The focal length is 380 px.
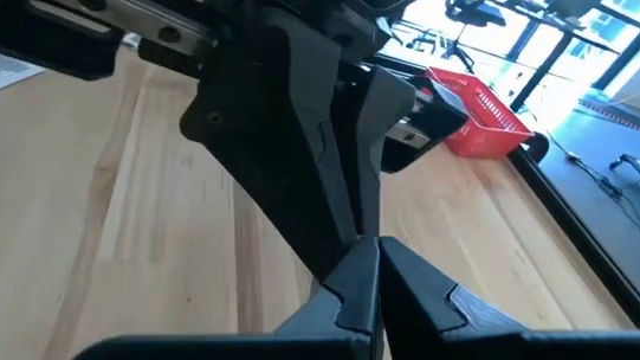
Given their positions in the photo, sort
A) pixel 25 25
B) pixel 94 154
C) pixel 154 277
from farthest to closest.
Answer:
pixel 94 154 > pixel 154 277 > pixel 25 25

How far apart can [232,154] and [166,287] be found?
15.6cm

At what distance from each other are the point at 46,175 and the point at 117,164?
0.150 ft

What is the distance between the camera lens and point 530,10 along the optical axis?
255.2 centimetres

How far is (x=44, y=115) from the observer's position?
323mm

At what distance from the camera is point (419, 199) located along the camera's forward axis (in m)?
0.410

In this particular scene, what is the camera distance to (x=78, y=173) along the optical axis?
294 mm

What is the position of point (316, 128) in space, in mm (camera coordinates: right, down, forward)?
(-1, -16, 118)

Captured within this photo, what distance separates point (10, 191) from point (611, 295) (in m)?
0.555

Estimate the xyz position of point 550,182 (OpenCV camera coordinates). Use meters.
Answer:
(0.319, 0.004, 0.508)

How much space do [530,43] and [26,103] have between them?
3863mm

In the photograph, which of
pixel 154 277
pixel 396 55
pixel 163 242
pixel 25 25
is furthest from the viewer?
pixel 396 55

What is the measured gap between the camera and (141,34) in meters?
0.121

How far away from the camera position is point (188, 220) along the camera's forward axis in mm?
295

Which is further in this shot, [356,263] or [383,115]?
[383,115]

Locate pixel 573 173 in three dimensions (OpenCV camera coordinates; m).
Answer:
(2.089, -0.054, 3.012)

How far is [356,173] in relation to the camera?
0.412 feet

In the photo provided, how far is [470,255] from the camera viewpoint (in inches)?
14.62

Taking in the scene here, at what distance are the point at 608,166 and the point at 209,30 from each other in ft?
13.462

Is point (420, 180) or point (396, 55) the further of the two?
point (396, 55)

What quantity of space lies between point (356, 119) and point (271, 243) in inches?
7.49

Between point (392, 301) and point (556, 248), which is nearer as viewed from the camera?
point (392, 301)

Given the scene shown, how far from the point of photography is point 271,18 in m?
0.111
